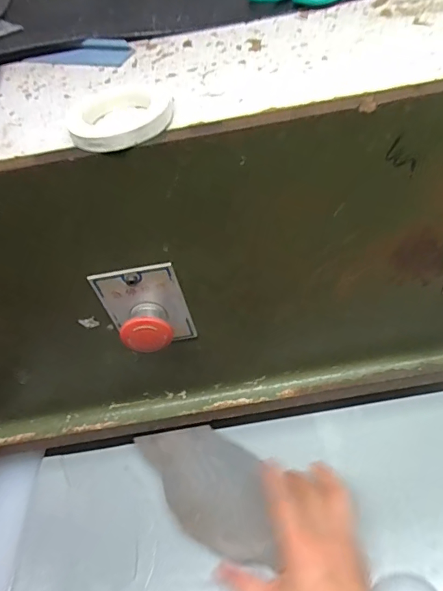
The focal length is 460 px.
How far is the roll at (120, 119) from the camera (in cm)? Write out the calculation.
Opposite edges: (68, 131), (174, 102)
True span: about 6.5 cm
Span in pixels = sqrt((174 - 68)^2 + (131 - 102)^2) = 110 px
Distance = focal length * true span / span in pixels = 460 * 6.5 / 110 = 27.2 cm
